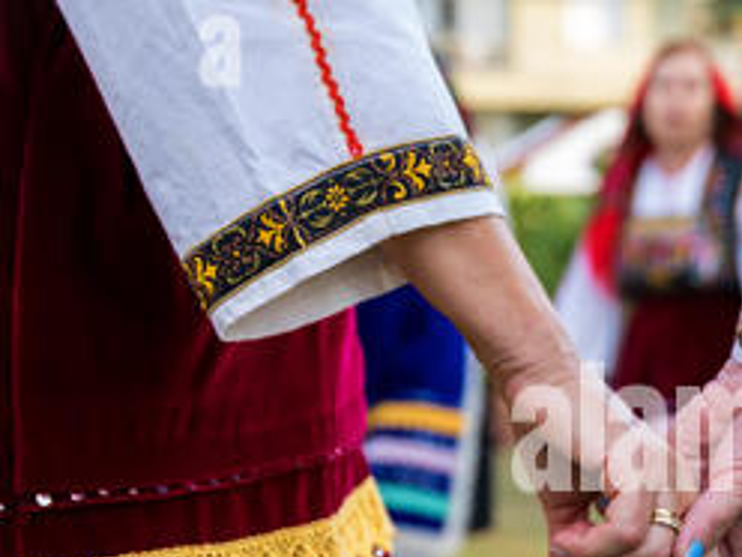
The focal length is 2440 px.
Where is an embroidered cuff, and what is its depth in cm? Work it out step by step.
Position in the image: (333, 235)
Opposite edges: (201, 303), (480, 160)
Size in the image = √((480 − 201)² + (303 − 160)²) = 314 px
Actual size ≈ 18.8 cm
Distance from the camera = focal length × actual size ÷ size in the image = 2440 × 18.8 ÷ 314 = 146.1 cm
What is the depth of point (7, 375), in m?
1.54
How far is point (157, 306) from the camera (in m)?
1.56
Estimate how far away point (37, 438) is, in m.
1.54
